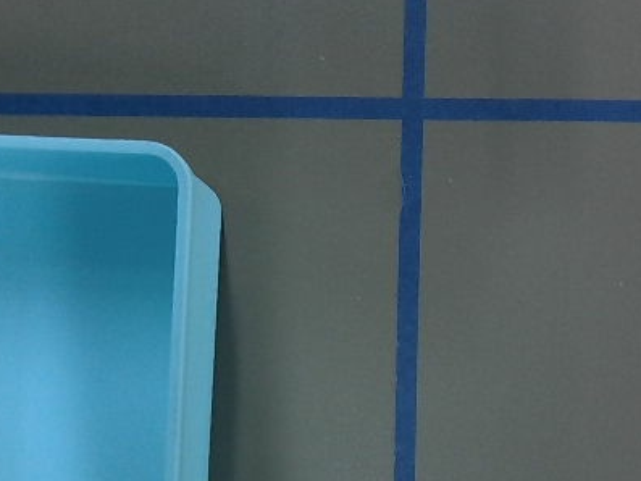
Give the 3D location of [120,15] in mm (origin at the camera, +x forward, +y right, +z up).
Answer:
(359, -94, 106)

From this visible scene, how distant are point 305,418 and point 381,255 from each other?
0.285 feet

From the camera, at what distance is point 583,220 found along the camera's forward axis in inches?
13.78

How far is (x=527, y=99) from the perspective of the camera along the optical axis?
351mm

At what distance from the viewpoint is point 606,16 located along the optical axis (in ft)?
1.143

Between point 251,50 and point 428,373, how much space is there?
17.5cm

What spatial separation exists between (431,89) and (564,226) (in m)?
0.091

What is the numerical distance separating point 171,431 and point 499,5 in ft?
0.792

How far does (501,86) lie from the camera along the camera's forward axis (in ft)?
1.152

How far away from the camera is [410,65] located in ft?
1.158

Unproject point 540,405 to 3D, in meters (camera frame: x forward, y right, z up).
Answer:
(0.352, 0.105, -0.080)

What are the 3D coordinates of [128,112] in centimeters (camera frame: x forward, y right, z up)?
(35.9, -9.1, 6.1)

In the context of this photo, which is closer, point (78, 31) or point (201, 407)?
point (201, 407)

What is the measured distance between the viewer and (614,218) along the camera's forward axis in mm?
349

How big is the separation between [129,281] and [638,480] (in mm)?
262

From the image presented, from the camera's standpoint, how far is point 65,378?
360mm

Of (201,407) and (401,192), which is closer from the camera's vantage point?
(201,407)

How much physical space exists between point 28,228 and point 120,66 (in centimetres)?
8.8

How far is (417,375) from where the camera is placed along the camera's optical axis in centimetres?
35.5

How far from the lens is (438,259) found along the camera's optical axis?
35.4cm
